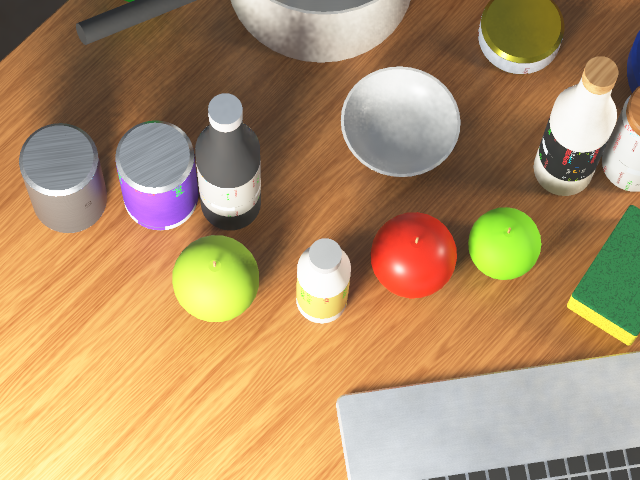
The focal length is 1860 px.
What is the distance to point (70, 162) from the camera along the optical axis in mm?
1743

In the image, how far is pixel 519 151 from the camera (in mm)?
1876

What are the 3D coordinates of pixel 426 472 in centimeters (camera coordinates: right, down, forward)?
(10.0, 21.9, 175.2)

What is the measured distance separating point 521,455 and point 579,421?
66 mm

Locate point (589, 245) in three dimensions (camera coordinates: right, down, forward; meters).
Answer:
(0.267, 0.005, 1.844)

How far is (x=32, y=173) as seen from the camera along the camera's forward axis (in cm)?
173.8

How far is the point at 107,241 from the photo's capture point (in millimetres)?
1834

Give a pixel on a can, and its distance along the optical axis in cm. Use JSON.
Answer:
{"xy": [157, 175], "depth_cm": 174.0}

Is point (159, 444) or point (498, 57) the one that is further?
point (498, 57)

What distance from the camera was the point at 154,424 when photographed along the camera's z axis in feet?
5.817

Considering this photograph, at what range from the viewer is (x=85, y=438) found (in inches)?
69.57

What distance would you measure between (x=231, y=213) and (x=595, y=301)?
359 millimetres

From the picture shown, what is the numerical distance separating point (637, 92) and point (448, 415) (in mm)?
353

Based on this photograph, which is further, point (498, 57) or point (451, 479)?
point (498, 57)

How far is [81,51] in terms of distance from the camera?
6.239 feet

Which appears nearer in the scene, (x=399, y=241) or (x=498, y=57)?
(x=399, y=241)

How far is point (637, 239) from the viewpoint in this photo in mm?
1806

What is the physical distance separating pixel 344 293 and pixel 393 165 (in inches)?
6.75
